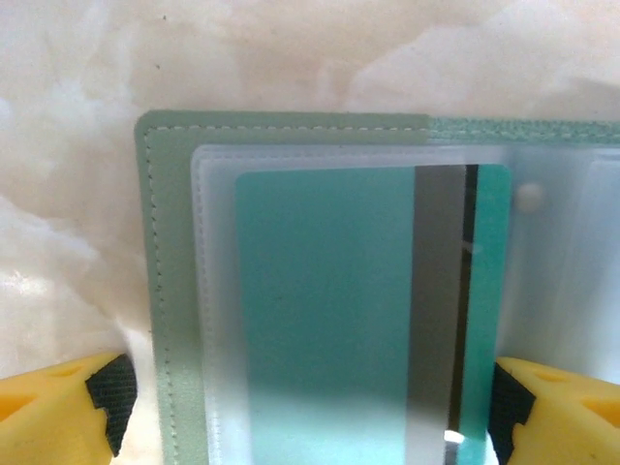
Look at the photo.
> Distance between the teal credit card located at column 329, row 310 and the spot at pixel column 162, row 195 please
4.3 cm
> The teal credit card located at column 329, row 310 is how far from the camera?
7.8 cm
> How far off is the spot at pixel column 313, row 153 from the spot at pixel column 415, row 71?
2.7 cm
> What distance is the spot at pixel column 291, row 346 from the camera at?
8.1 cm
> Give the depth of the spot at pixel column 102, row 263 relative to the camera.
8.7 cm
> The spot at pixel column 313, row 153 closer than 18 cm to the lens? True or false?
true
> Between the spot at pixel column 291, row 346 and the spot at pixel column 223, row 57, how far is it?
6.1 cm
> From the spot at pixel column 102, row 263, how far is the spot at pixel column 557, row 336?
10.8 cm
